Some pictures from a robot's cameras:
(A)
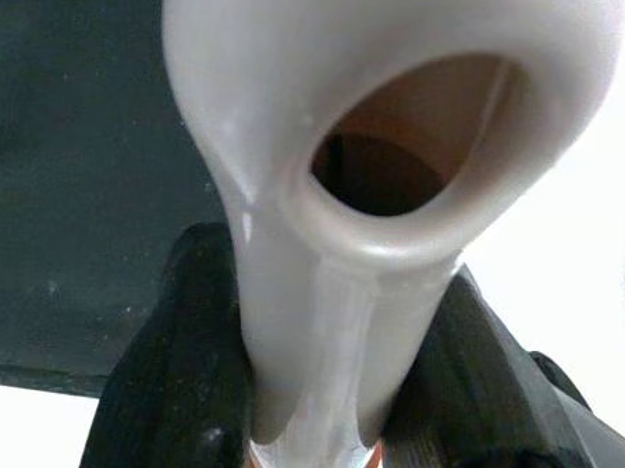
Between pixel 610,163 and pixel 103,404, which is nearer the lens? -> Pixel 103,404.
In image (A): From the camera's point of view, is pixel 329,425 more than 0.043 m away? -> Yes.
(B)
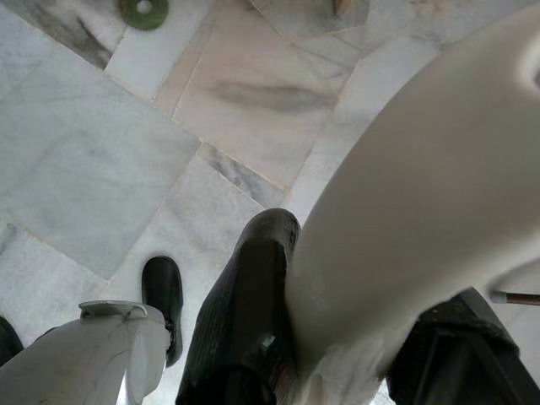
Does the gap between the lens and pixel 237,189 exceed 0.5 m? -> Yes.
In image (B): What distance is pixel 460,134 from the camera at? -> 0.072 m.
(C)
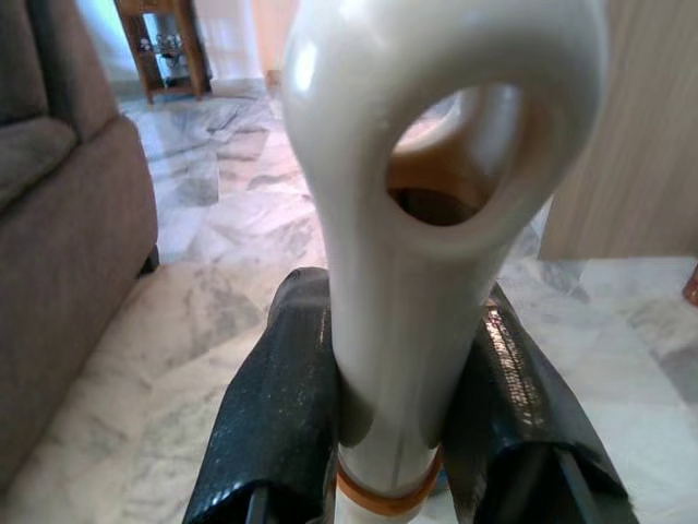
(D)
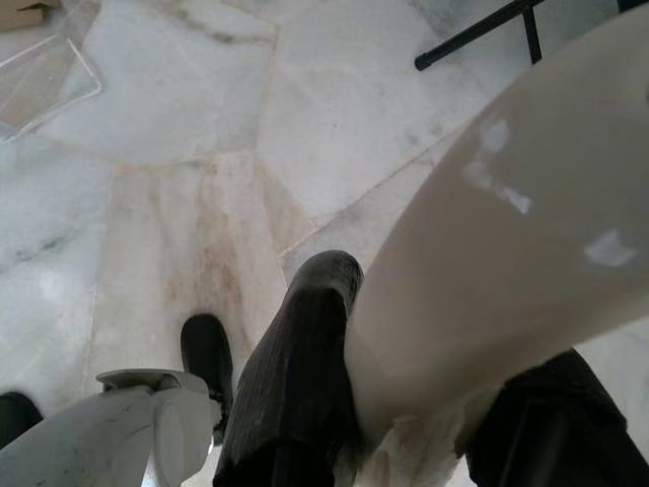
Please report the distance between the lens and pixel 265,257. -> 0.682 m.
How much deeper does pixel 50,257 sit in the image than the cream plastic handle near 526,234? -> 0.564 m.
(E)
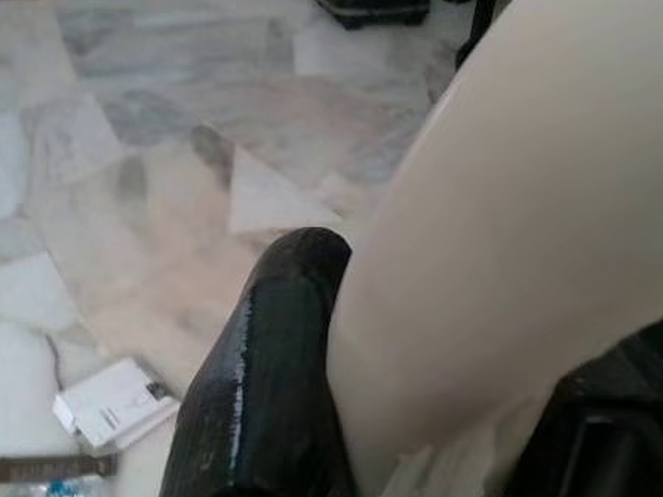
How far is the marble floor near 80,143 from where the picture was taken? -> 1.272 m.
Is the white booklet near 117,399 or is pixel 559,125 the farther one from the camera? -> The white booklet near 117,399.
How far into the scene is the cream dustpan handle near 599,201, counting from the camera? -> 0.070 m.
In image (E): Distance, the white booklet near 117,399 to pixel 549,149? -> 0.883 m.
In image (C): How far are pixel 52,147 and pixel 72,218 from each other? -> 0.144 m.
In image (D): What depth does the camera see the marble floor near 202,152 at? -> 0.682 m.
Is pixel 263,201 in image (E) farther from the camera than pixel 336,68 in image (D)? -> Yes.
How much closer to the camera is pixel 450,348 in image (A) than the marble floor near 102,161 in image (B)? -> 0.583 m.
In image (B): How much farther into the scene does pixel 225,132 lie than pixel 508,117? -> 0.616 m.
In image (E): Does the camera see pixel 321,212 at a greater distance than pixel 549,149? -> Yes.
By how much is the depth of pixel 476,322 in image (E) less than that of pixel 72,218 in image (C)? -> 0.829 m.
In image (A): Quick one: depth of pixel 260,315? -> 0.060 m.
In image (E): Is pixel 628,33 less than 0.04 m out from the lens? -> No.
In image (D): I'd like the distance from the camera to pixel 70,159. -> 0.653 m.
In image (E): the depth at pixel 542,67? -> 0.072 m.
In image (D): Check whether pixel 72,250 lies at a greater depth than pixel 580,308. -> Yes.
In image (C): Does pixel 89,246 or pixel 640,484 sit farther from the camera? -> Pixel 89,246.
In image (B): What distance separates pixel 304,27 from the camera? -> 0.711 m.
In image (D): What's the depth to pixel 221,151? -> 0.687 m.
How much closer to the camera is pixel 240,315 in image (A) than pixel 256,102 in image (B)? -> 0.629 m.
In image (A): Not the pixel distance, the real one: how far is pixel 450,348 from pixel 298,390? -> 0.018 m.
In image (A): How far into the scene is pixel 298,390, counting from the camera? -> 0.067 m.
